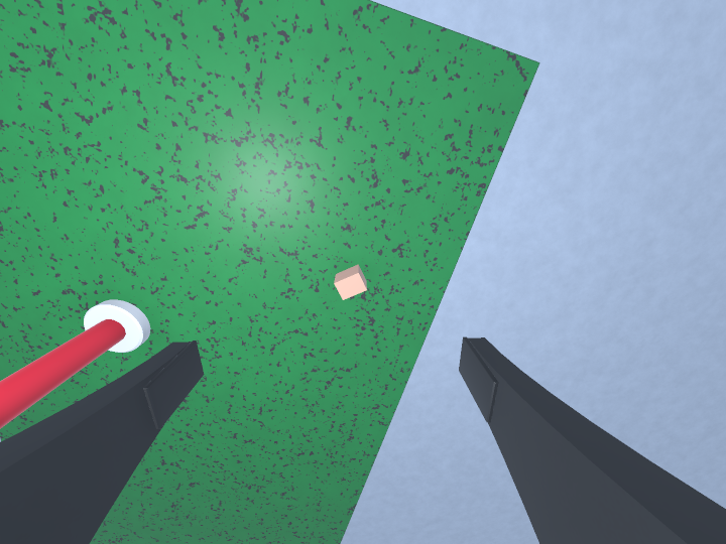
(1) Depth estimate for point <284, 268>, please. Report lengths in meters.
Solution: 0.424 m
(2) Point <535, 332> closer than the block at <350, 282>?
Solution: no
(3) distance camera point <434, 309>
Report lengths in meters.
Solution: 0.456 m
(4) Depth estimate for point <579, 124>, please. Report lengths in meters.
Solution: 0.991 m
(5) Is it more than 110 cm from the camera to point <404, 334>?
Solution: no
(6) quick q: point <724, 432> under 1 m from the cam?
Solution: no
